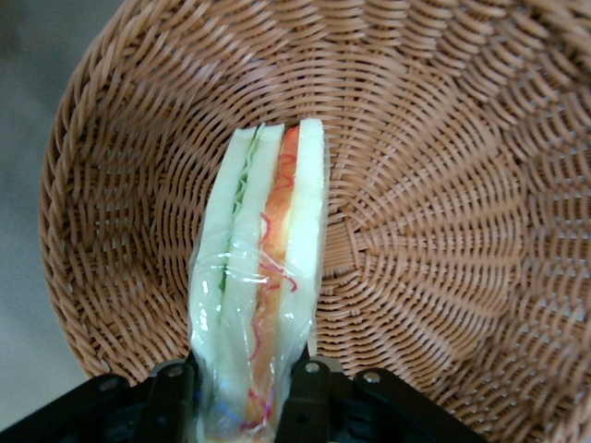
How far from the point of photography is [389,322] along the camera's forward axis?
0.688ft

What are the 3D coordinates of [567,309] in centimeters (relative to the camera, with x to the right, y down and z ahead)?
(13.4, 4.2, 17.7)

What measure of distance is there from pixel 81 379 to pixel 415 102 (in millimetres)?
300

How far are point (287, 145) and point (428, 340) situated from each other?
0.140 m

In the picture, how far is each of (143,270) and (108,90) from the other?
10.6 cm

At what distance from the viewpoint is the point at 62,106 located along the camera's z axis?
6.57 inches

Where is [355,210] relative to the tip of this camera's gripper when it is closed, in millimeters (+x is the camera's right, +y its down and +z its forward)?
(44, -61, 36)

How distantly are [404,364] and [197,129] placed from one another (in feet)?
0.603

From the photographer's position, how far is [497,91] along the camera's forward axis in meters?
0.172

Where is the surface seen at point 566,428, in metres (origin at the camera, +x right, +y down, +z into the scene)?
(0.123, 0.093, 0.164)

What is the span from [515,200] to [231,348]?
6.41 inches

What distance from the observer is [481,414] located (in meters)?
0.095

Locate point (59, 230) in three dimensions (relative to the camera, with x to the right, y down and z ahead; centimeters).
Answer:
(-12.1, 0.2, 18.0)

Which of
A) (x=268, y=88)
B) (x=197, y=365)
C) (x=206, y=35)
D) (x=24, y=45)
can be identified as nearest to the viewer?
(x=197, y=365)

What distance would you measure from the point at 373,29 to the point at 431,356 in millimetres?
184

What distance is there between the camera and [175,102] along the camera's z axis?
0.633ft

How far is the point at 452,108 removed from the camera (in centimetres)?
18.4

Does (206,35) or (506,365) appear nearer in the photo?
(206,35)

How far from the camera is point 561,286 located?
17.8cm

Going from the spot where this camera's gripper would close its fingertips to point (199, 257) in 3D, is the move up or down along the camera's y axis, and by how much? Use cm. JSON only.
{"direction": "up", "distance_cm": 4.0}

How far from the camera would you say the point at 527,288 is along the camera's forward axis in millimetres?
196

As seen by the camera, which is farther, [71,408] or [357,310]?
[357,310]

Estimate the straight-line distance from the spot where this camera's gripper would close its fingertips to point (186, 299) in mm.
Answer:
85

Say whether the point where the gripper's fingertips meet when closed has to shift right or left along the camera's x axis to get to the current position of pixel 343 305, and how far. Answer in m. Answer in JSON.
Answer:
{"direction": "right", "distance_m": 0.039}

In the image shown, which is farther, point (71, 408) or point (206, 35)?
point (206, 35)

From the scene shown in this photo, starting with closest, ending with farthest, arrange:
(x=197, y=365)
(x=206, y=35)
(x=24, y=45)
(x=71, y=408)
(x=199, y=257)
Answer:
(x=71, y=408) → (x=197, y=365) → (x=199, y=257) → (x=206, y=35) → (x=24, y=45)

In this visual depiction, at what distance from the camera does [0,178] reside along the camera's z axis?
0.240 meters
